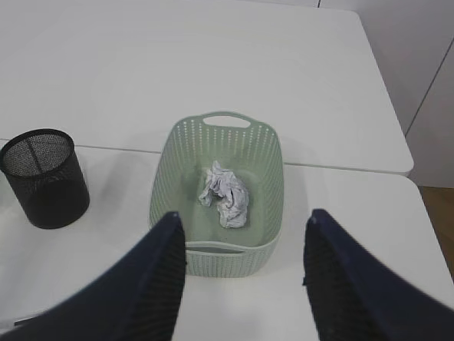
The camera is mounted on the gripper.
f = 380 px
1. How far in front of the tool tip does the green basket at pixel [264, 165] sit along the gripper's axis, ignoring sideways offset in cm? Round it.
Approx. 39 cm.
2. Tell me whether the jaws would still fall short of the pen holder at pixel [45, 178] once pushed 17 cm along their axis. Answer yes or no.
Yes.
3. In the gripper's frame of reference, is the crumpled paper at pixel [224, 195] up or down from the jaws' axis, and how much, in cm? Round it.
19 cm down.
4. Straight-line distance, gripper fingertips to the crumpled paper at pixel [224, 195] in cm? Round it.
Approx. 38 cm.
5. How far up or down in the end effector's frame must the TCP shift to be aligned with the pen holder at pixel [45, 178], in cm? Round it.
15 cm down.
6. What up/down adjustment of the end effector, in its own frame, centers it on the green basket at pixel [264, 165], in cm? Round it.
19 cm down.
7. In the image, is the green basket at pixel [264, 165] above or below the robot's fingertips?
Above.
